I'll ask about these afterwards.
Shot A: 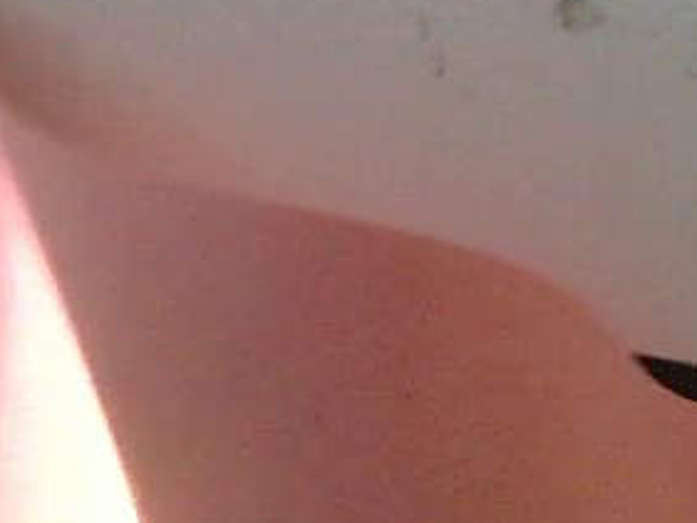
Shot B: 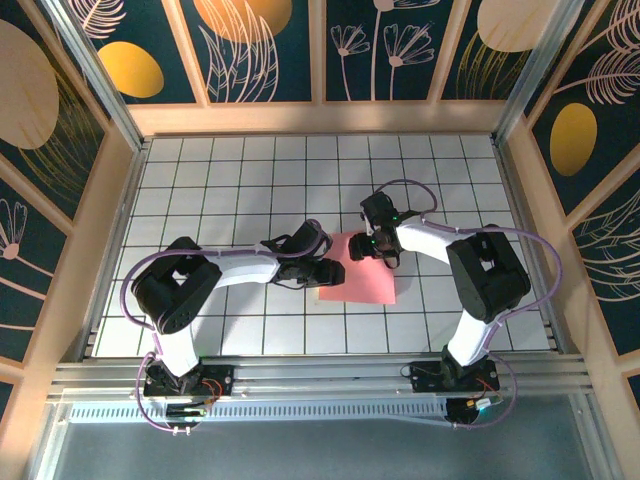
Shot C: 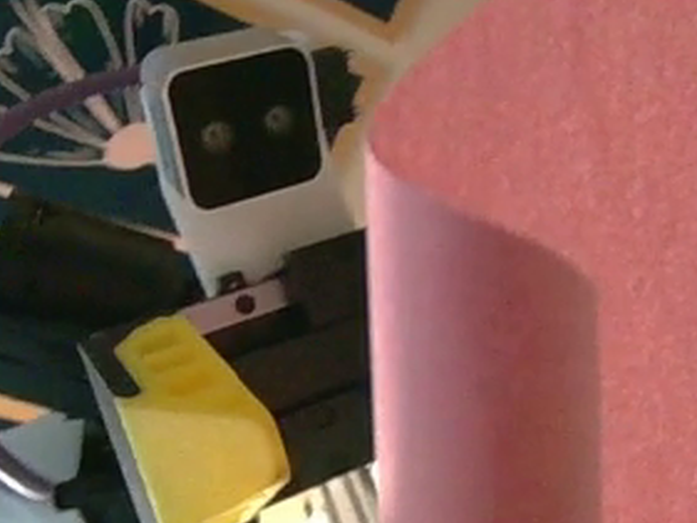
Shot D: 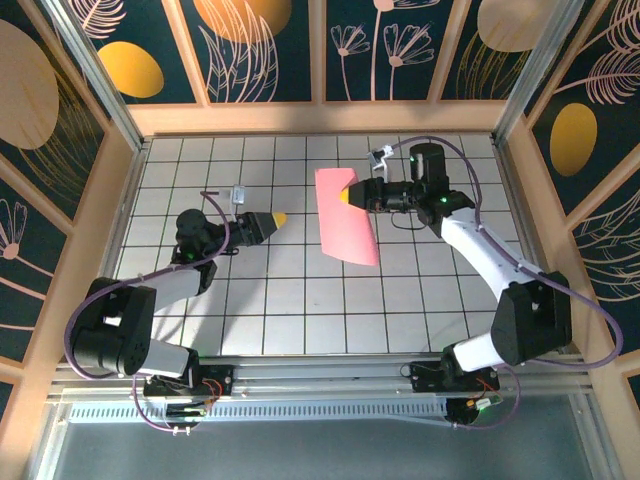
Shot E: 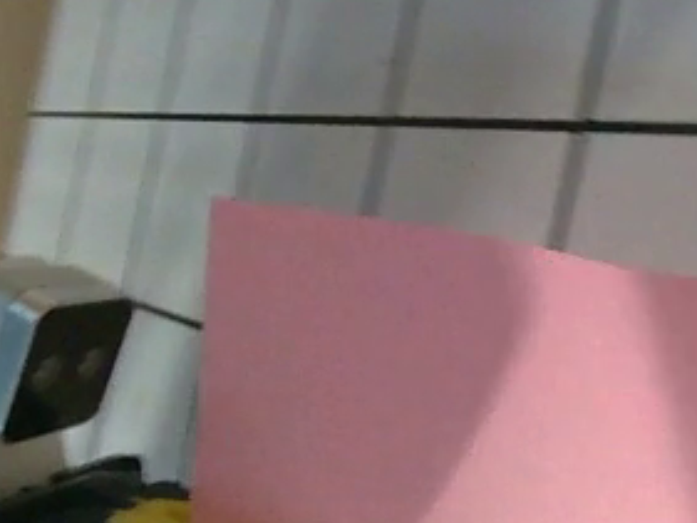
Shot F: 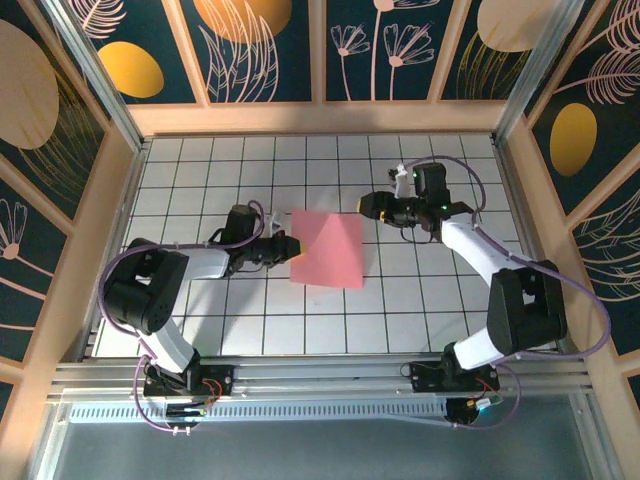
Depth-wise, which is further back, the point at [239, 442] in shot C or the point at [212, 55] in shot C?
The point at [212, 55] in shot C is the farther one.
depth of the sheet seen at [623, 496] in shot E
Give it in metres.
Roughly 0.20 meters.
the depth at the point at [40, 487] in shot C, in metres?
It's about 0.37 meters away.
